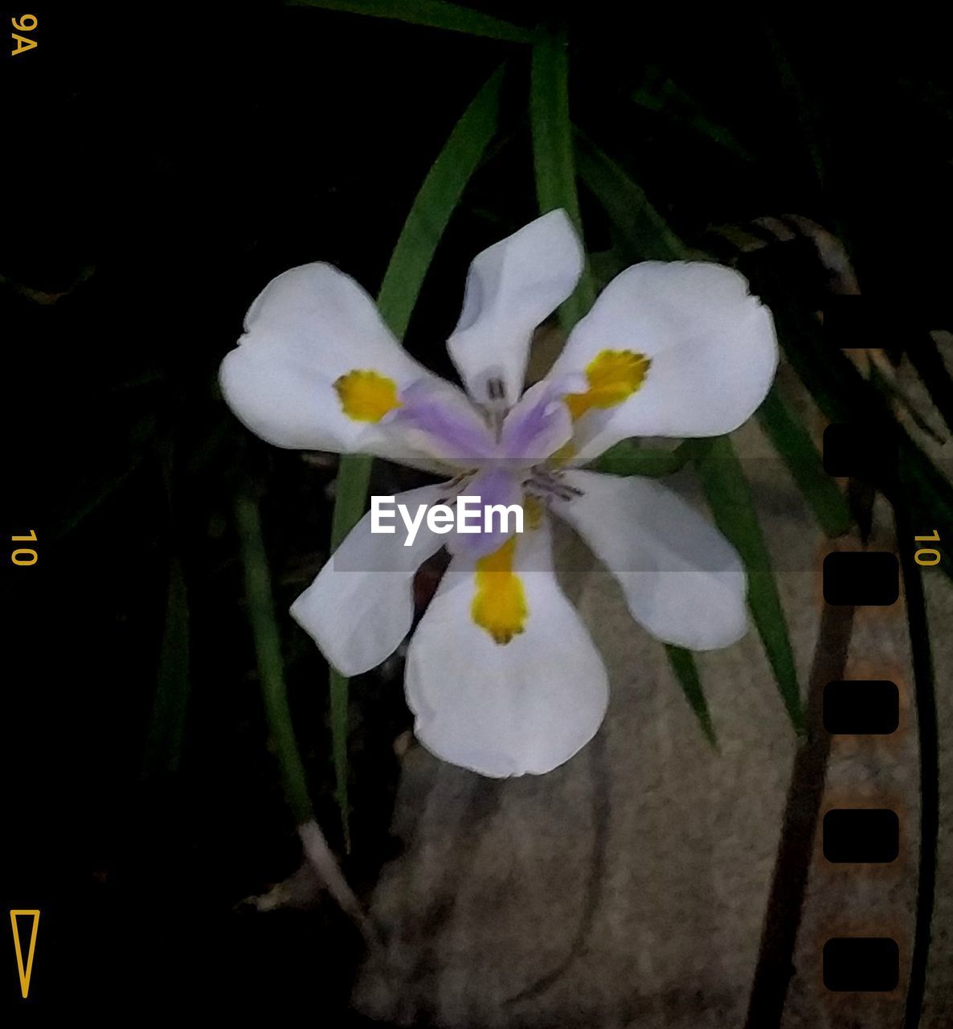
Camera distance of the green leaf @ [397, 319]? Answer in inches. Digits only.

8.4

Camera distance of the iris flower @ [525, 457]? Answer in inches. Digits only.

8.0

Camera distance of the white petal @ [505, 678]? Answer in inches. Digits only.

8.2

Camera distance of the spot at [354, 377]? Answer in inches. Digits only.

8.0

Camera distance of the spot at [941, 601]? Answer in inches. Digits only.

10.5

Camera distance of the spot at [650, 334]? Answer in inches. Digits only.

7.9

